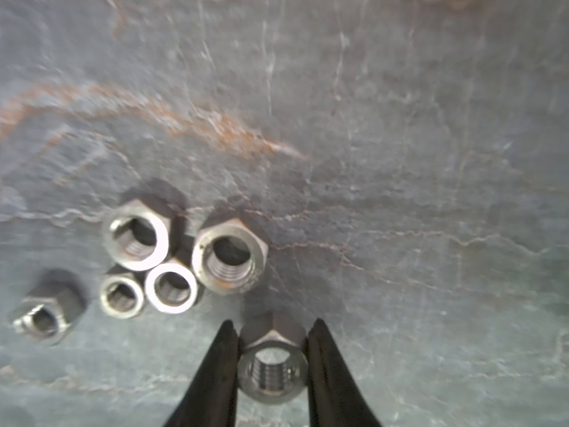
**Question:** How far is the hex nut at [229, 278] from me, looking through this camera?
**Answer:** 94 mm

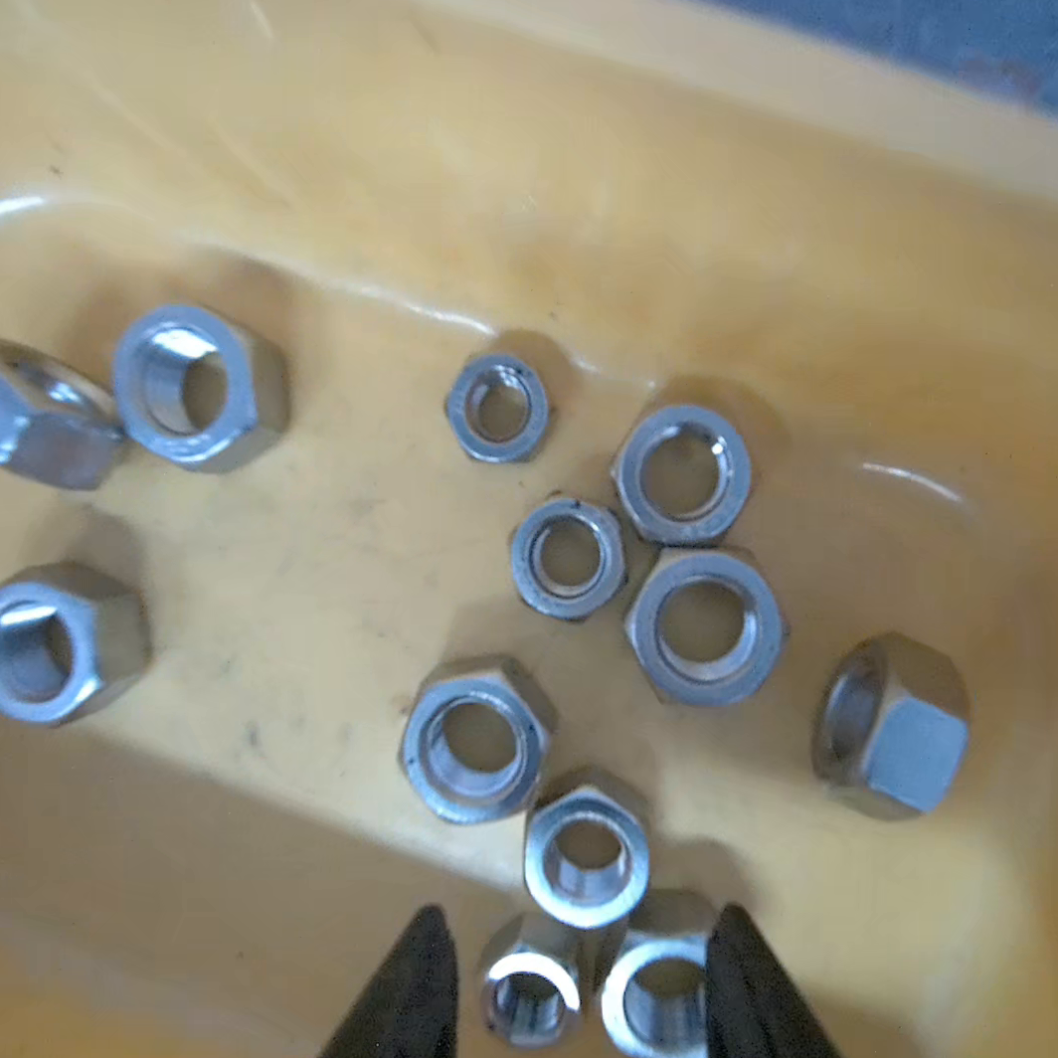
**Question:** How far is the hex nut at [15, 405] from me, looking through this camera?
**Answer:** 99 mm

